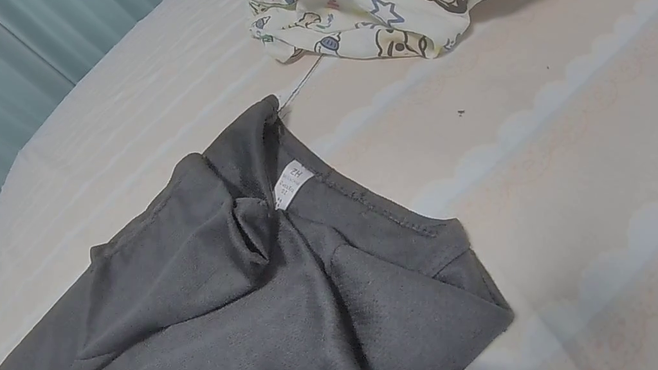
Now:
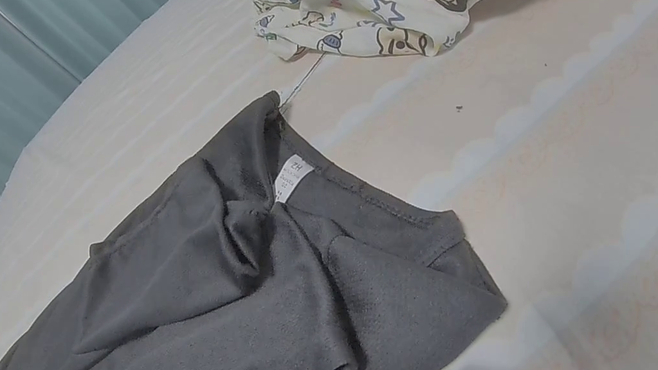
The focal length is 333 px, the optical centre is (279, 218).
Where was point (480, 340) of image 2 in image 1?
[487, 352]
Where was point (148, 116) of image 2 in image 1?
[145, 119]
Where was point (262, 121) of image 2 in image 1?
[261, 127]
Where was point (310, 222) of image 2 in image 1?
[312, 230]
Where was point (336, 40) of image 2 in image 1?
[334, 42]
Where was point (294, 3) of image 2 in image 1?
[290, 4]
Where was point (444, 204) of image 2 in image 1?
[447, 212]
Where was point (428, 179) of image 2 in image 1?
[431, 185]
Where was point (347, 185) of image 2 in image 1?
[348, 191]
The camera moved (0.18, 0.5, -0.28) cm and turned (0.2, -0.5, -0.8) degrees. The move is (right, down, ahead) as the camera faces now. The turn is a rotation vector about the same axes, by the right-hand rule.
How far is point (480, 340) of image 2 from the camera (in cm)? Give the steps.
In image 1: (487, 352)
Lens distortion: too large to triangulate
Estimated depth ≈ 10.7 cm
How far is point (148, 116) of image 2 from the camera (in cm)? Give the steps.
In image 1: (145, 119)
Lens distortion: too large to triangulate
Estimated depth ≈ 41.0 cm
